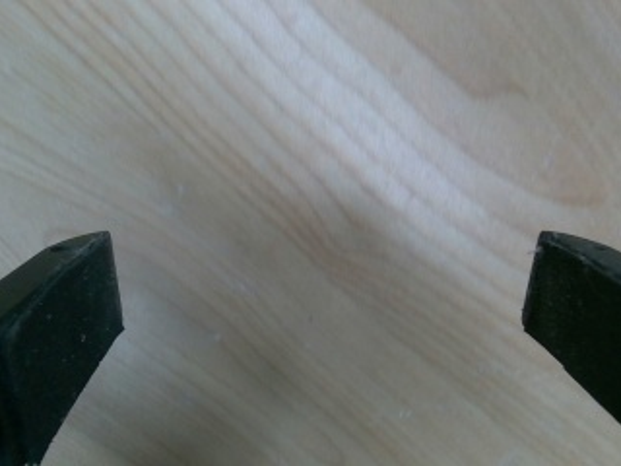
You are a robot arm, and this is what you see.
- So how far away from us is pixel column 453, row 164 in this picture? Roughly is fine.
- 13 cm
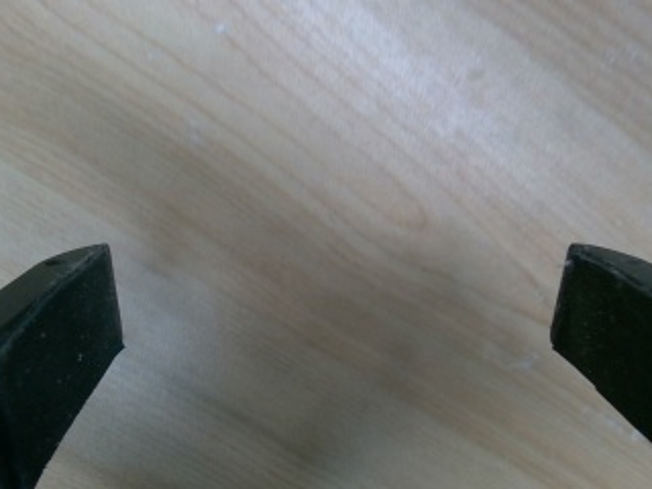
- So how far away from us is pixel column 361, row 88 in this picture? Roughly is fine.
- 10 cm
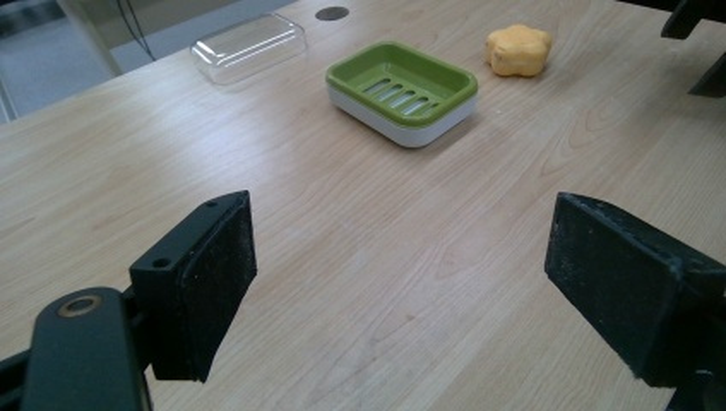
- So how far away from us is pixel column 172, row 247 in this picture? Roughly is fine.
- 7 cm
